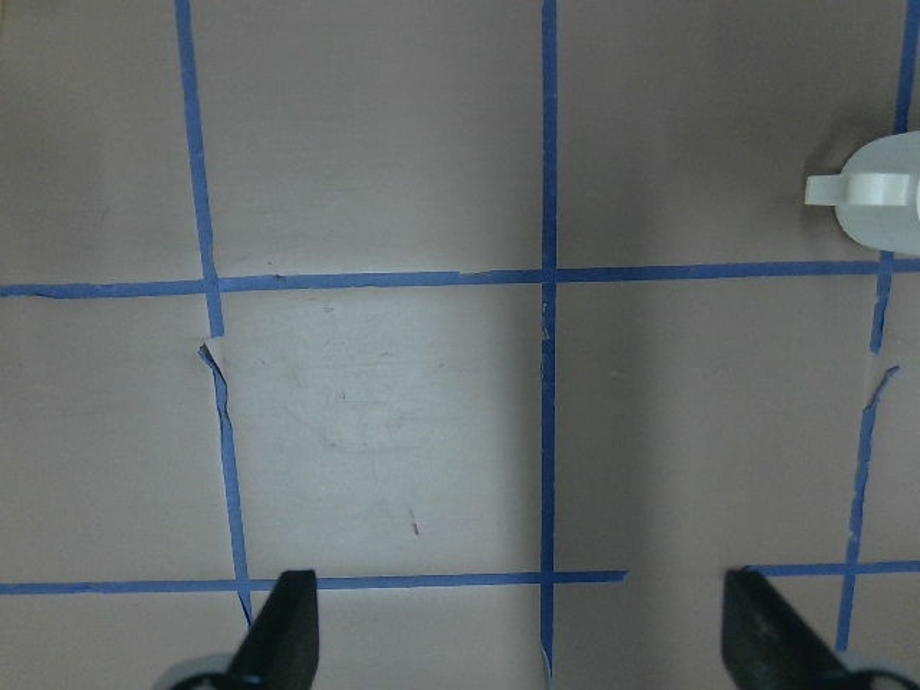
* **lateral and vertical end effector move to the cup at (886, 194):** 23 cm right, 12 cm up
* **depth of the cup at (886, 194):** 38 cm
